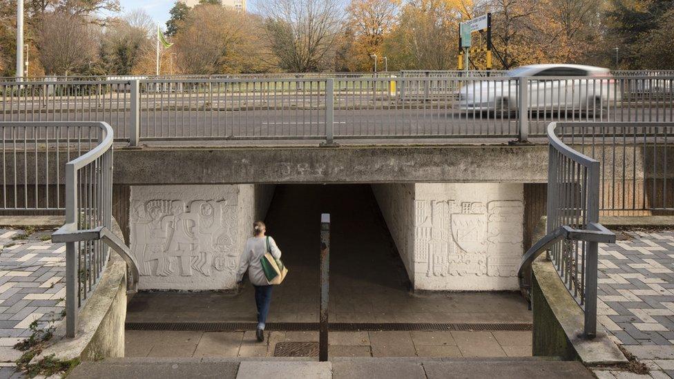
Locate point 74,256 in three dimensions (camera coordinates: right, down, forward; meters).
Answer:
(-1.91, 0.49, 4.65)

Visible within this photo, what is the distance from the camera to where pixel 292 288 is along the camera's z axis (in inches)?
475

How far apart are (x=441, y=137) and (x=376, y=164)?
1194mm

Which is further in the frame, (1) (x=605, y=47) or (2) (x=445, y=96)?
(1) (x=605, y=47)

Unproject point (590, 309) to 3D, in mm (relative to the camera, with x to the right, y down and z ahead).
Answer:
(1860, 881, 4672)

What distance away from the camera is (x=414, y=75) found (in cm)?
2683

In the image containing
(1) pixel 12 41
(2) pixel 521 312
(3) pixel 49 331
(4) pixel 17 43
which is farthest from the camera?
(1) pixel 12 41

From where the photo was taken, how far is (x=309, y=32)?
55062 millimetres

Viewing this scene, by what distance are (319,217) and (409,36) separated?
3733 centimetres

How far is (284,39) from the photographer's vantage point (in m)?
54.6

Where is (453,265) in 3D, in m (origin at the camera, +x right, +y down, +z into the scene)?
(2.19, 1.43, 11.98)

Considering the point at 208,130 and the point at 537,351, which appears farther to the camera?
the point at 208,130

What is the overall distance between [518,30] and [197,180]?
128 feet

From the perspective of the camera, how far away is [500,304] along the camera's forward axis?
1140 cm

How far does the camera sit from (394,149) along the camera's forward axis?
9953mm

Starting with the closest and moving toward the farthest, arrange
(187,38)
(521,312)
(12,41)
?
(521,312) → (12,41) → (187,38)

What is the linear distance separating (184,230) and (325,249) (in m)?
7.70

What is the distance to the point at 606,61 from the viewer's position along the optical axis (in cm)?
4991

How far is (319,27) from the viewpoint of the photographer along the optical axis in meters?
55.2

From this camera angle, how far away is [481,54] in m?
44.9

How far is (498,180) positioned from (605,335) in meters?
5.45

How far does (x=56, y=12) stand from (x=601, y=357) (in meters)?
45.7
